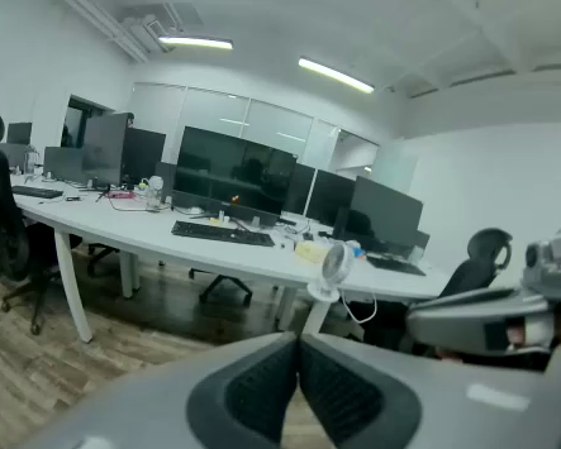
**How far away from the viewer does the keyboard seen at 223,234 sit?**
Around 0.802 m.

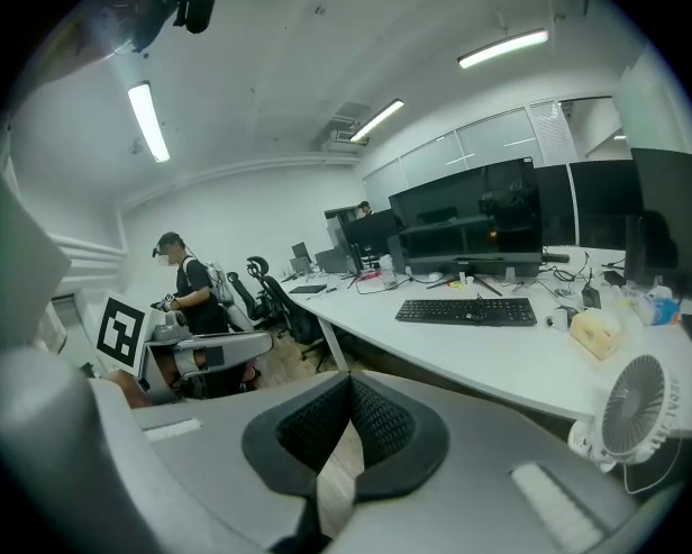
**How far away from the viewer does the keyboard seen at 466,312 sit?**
Around 0.453 m.

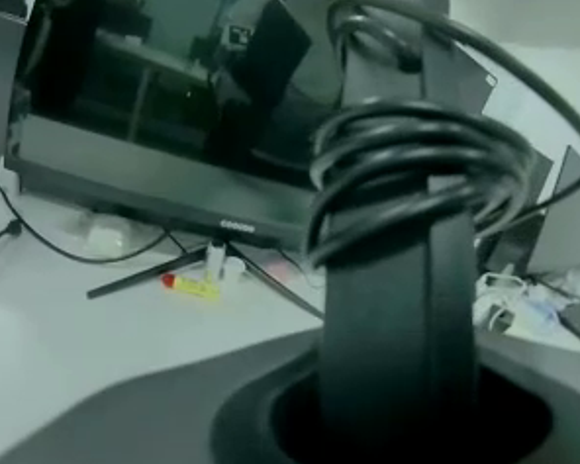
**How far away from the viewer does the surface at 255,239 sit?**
Around 0.553 m.

